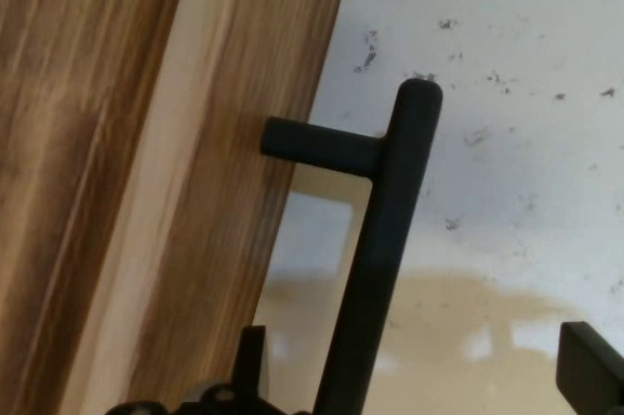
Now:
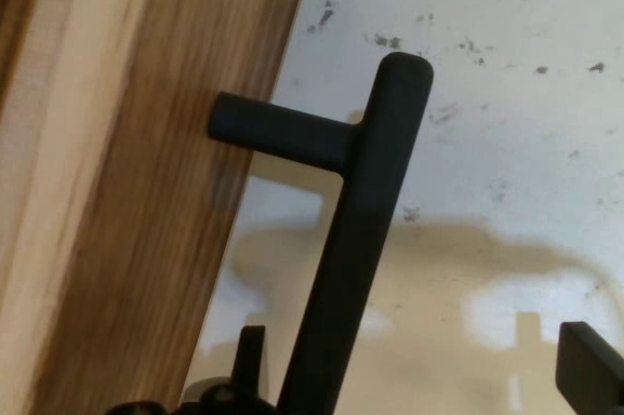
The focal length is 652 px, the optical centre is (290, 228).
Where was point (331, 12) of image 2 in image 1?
[374, 54]
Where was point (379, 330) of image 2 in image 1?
[427, 326]
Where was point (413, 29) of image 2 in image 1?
[446, 66]
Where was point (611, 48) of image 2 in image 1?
[620, 75]
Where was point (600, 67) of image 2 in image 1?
[611, 92]
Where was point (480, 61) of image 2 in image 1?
[506, 90]
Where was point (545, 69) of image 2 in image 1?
[563, 96]
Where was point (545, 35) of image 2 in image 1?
[561, 66]
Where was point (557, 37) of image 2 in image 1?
[572, 68]
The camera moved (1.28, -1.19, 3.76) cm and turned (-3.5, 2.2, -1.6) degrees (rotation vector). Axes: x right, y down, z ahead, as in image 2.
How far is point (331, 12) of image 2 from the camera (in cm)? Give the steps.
Match in image 1: (374, 54)
Lens distortion: small
Without the rotation = (374, 54) rotated by (3.5, -2.2, 1.6) degrees = (355, 14)
Parallax in x = 355 − 331 = 24 px
Pixels from centre = 355 − 290 = 65 px
Depth = (focal length × move right − pixels from centre × move ahead) / parallax = (652 × 1.28 − 65 × 3.76) / 24 = (834.56 − 244.4) / 24 = 590.16 / 24 = 24.6 cm
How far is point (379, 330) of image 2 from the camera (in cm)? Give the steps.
Match in image 1: (427, 326)
Lens distortion: small
Without the rotation = (427, 326) rotated by (3.5, -2.2, 1.6) degrees = (398, 288)
Parallax in y = 288 − 330 = -42 px
Pixels from centre = 288 − 228 = 60 px
Depth = (focal length × move down − pixels from centre × move ahead) / parallax = (652 × (-1.19) − 60 × 3.76) / (-42) = (-775.88 − 225.6) / (-42) = -1001.48 / (-42) = 23.8 cm
